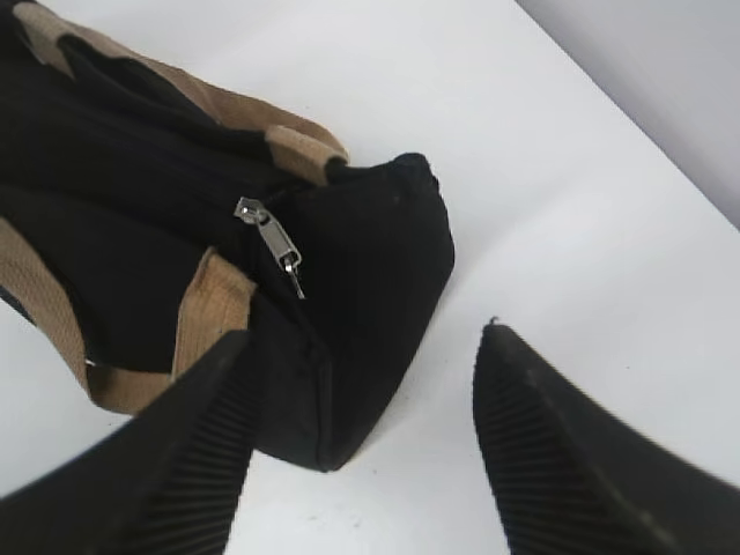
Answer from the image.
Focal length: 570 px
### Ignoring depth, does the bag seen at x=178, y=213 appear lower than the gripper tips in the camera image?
no

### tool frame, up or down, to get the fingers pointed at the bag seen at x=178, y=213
down

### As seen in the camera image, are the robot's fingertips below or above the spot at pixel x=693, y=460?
above

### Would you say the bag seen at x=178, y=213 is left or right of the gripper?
left

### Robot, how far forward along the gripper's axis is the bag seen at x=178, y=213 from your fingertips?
19.9 centimeters

